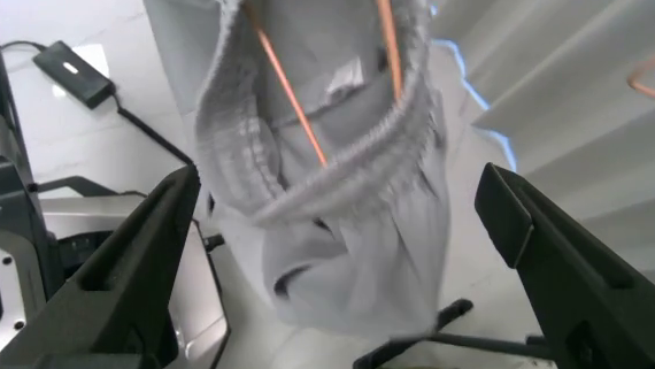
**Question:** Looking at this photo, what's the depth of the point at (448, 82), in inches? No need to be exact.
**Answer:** The depth is 56 inches.

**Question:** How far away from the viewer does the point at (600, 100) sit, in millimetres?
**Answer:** The depth is 1049 millimetres.

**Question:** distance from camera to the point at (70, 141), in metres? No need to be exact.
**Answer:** It's roughly 1.00 metres from the lens.

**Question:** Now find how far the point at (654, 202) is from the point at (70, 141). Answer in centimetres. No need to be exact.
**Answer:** It comes to 153 centimetres.

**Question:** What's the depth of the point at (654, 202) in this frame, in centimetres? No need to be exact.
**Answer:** The camera is 95 centimetres from the point at (654, 202).

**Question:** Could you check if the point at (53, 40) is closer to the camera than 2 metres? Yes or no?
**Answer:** yes

